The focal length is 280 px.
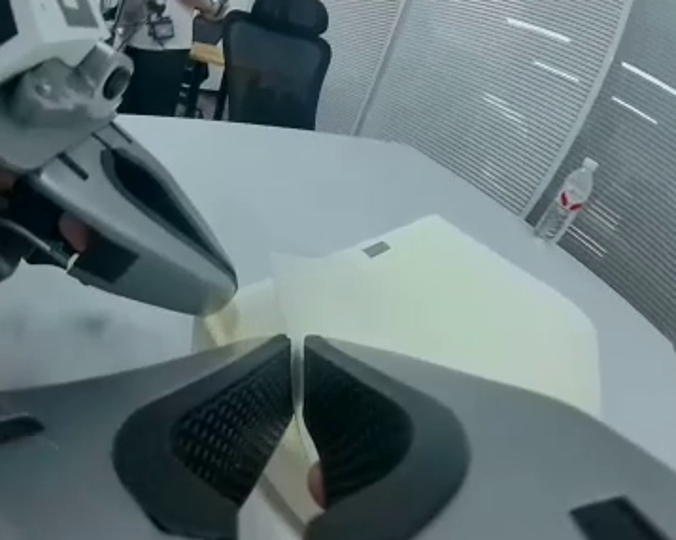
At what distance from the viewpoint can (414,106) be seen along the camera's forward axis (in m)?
1.303

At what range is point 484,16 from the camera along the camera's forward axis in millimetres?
900

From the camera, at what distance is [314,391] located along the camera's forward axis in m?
0.109

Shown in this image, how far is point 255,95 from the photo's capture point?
2.764ft

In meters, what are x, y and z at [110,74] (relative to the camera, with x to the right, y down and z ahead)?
(-0.106, -0.086, 0.086)

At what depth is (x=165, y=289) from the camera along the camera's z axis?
0.112m

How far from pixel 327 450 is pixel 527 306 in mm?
231

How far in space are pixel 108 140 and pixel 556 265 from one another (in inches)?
29.69

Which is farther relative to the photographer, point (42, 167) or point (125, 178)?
point (125, 178)

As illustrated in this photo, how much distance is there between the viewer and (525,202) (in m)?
1.086

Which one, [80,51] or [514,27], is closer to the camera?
[80,51]

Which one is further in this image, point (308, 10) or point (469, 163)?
point (469, 163)

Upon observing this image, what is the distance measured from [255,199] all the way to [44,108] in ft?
0.922

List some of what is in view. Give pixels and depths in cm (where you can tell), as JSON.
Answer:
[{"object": "water bottle", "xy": [561, 199]}, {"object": "office chair", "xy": [274, 57], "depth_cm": 80.7}]

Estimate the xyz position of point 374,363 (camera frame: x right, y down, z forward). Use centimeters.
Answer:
(1.2, 3.1, 9.7)

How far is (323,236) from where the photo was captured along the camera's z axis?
0.336 m

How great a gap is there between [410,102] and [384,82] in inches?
8.97

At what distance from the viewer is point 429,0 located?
102.6 centimetres
